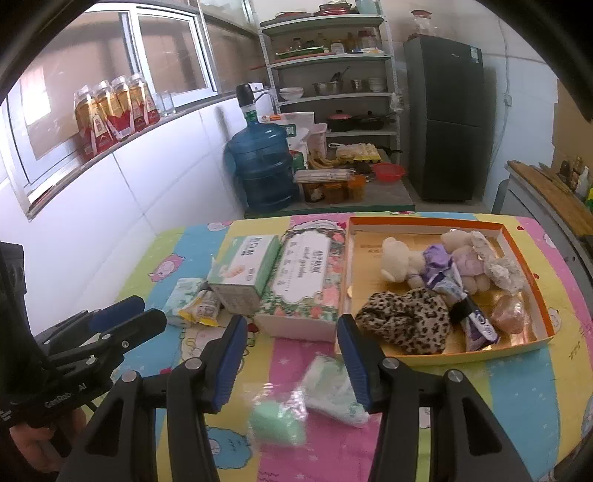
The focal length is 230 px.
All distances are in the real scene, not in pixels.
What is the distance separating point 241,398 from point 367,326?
0.524 ft

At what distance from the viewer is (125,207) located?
42.6cm

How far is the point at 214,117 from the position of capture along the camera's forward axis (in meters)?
0.787

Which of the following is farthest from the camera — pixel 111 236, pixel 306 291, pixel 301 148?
pixel 301 148

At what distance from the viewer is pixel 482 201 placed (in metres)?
1.618

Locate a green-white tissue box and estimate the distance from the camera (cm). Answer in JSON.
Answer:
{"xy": [245, 271], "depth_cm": 26.1}

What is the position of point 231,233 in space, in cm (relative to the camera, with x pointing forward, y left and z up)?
(44.8, 12.5, 5.3)

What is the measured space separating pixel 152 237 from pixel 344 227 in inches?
19.17

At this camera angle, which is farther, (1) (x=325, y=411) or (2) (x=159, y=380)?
(1) (x=325, y=411)

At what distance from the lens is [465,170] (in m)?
1.452

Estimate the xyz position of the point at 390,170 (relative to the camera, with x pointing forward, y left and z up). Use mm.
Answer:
(1086, -520, 477)

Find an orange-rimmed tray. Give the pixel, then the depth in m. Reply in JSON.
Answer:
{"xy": [426, 221], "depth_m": 0.324}

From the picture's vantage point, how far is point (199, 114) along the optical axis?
685 mm

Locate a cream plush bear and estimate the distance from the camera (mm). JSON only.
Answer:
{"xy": [397, 260], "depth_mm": 260}

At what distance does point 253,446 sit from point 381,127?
6.956 ft

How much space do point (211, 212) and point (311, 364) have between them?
740 mm

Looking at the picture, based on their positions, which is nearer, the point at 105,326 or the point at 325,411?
the point at 105,326

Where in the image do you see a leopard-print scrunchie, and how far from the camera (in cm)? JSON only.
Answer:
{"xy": [408, 323], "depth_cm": 21.2}

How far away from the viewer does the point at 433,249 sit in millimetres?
252

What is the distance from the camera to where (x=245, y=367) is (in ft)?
0.794

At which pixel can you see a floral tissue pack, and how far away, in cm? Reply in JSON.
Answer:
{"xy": [304, 282], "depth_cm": 24.2}

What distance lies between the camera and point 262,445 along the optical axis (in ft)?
0.566
